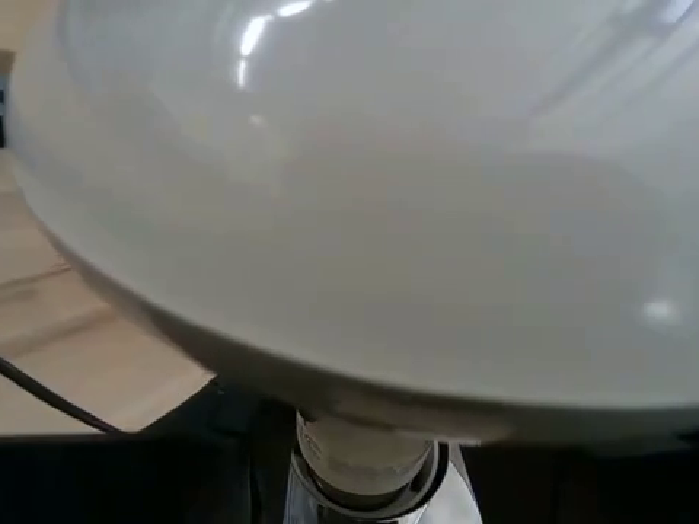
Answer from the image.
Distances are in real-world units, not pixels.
Measure point x=284, y=465 to point x=26, y=344, straight line. -> 30.6 centimeters.
Give me the range from the camera to point x=60, y=411. -> 28.5 centimeters.
Compute the norm of the vector from point x=9, y=191 to point x=270, y=489. -> 43.1 centimeters.
Distance of point x=26, y=344 from the lens? -> 30.1 centimeters.
Tell me which of point x=136, y=415 and point x=270, y=489 sits nearer to the lens. -> Point x=270, y=489.
Estimate depth: point x=79, y=411. -> 29.0 centimeters.
